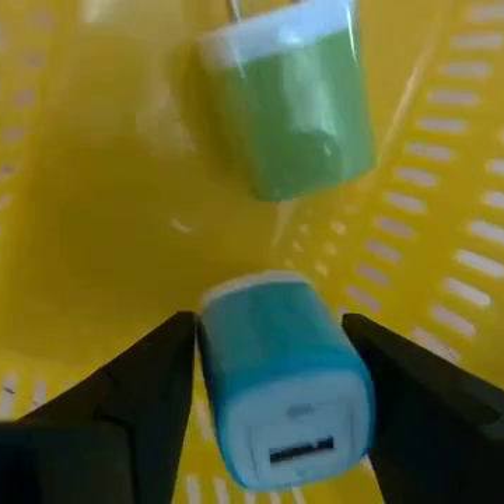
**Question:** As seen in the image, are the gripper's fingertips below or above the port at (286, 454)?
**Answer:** above

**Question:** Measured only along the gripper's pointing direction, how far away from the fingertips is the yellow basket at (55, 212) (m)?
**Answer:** 0.007 meters

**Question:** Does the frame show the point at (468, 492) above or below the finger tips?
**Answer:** below

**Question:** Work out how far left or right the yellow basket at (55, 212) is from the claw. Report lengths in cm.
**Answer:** 5.0 centimeters left

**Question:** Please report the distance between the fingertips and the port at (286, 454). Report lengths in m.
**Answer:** 0.034 meters

